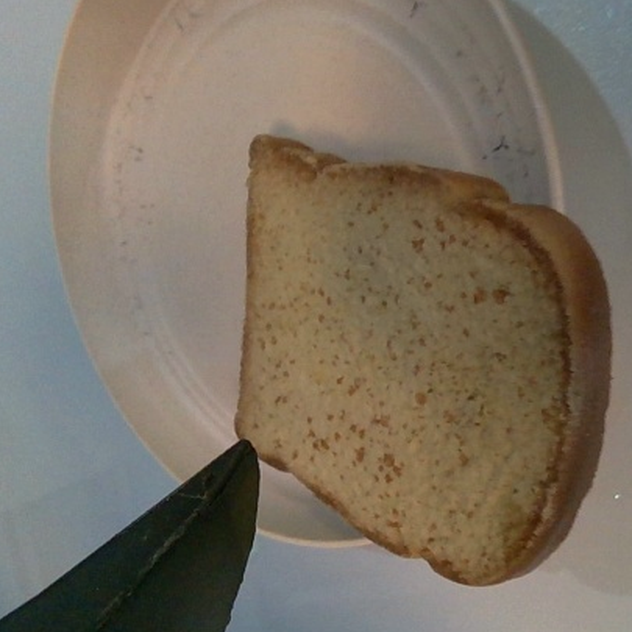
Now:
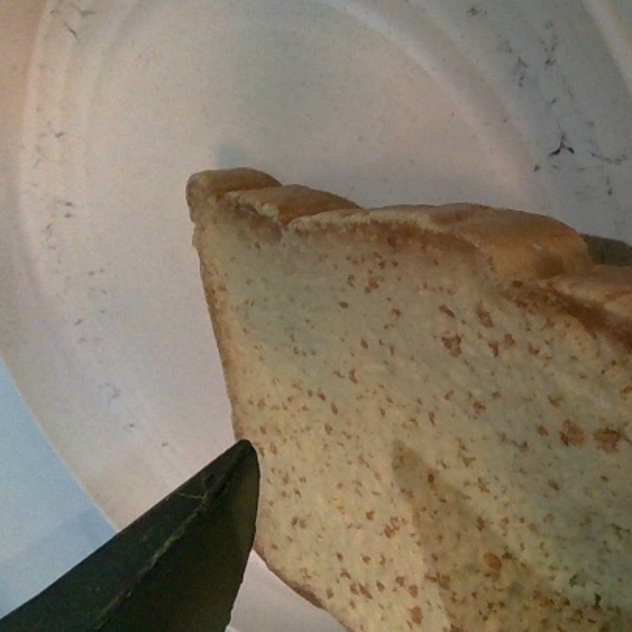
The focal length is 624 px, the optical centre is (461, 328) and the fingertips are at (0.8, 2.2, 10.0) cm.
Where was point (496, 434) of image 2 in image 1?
[436, 303]
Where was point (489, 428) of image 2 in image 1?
[432, 299]
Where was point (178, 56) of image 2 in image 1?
[255, 55]
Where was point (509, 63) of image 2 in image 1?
[476, 88]
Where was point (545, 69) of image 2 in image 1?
[497, 94]
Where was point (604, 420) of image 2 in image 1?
[498, 283]
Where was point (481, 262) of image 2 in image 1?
[442, 190]
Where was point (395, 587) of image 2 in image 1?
[348, 435]
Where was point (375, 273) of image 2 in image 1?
[376, 201]
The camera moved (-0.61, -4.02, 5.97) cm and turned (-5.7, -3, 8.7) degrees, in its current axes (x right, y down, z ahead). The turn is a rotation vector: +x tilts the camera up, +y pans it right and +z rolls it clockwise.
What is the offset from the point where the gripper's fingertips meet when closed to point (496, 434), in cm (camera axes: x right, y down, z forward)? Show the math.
Match in image 1: (436, 303)
Lens distortion: small
Without the rotation = (436, 303) rotated by (5.7, 3, -8.7) degrees = (460, 242)
Shift in y = 242 - 434 = -192 px
Pixels from centre = 242 - 328 = -86 px
Depth = (focal length * move down - pixels from centre * move ahead) / shift = (624 * (-4.02) - (-86) * 5.97) / (-192) = (-2508.48 - (-513.42)) / (-192) = -1995.06 / (-192) = 10.4 cm
Right of the camera = (x - centre x) * depth / focal length = (496 - 461) * 10.4 / 624 = 0.6 cm
Down from the camera = (y - centre y) * depth / focal length = (434 - 328) * 10.4 / 624 = 1.8 cm
Offset = (right, down, depth) - fingertips = (0.6, 1.8, 10.4) - (0.8, 2.2, 10.0) = (-0.2, -0.4, 0.4) cm
Between the fingers? maybe
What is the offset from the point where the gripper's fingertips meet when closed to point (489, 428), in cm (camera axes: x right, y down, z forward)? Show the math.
Match in image 1: (432, 299)
Lens distortion: small
Without the rotation = (432, 299) rotated by (5.7, 3, -8.7) degrees = (456, 239)
Shift in y = 239 - 428 = -189 px
Pixels from centre = 239 - 328 = -89 px
Depth = (focal length * move down - pixels from centre * move ahead) / shift = (624 * (-4.02) - (-89) * 5.97) / (-189) = (-2508.48 - (-531.33)) / (-189) = -1977.15 / (-189) = 10.5 cm
Right of the camera = (x - centre x) * depth / focal length = (489 - 461) * 10.5 / 624 = 0.5 cm
Down from the camera = (y - centre y) * depth / focal length = (428 - 328) * 10.5 / 624 = 1.7 cm
Offset = (right, down, depth) - fingertips = (0.5, 1.7, 10.5) - (0.8, 2.2, 10.0) = (-0.3, -0.5, 0.5) cm
Between the fingers? maybe
